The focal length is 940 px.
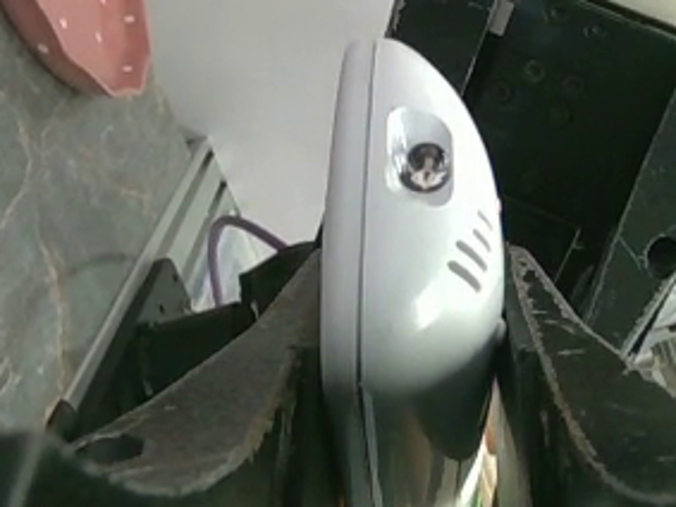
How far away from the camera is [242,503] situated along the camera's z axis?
6.5 cm

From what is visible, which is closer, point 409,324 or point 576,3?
point 409,324

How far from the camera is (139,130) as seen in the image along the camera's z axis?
672 millimetres

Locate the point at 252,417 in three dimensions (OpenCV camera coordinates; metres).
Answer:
(-0.007, 0.014, 0.085)

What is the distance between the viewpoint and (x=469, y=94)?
0.213 meters

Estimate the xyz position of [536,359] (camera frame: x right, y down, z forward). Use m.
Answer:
(0.021, 0.011, 0.098)

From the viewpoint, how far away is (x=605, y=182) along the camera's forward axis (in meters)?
0.214

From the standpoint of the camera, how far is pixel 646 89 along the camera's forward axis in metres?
0.205

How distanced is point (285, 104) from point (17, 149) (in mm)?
328

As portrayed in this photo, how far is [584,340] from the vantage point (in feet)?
0.339

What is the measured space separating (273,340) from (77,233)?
45.3 cm

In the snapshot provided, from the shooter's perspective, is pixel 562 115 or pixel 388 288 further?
pixel 562 115

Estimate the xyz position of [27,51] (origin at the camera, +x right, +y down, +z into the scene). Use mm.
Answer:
(-173, -114, 535)

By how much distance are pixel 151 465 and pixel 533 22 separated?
0.522ft

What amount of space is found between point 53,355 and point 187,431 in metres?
0.416

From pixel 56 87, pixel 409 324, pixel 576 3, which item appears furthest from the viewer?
pixel 56 87

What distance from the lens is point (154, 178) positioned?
2.210 ft

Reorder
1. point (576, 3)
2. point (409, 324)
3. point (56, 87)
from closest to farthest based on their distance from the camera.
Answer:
point (409, 324)
point (576, 3)
point (56, 87)

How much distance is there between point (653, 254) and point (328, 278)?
0.425ft

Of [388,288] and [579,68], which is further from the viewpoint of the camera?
[579,68]

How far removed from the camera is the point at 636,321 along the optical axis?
0.201m

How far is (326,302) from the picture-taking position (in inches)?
3.80
